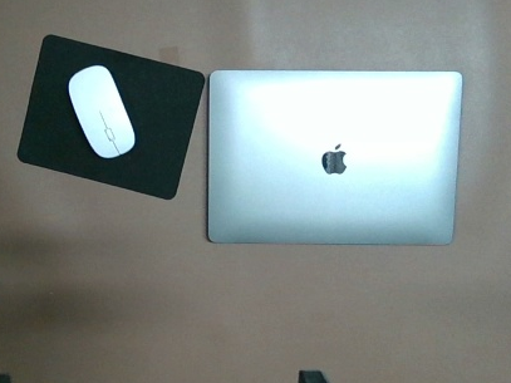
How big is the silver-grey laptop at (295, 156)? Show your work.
Actual size: about 30.1 cm
Edges: (208, 156), (457, 158)
Apparent size = sqrt((457 - 208)^2 + (158 - 156)^2) = 249 px
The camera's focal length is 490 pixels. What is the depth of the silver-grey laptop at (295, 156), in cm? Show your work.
Distance from the camera = focal length * actual size / apparent size = 490 * 30.1 / 249 = 59.2 cm
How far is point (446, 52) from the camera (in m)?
0.579
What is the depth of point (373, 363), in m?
0.625
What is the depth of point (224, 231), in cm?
60.9
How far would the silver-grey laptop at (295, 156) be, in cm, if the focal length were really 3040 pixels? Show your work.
Distance from the camera = focal length * actual size / apparent size = 3040 * 30.1 / 249 = 367.5 cm
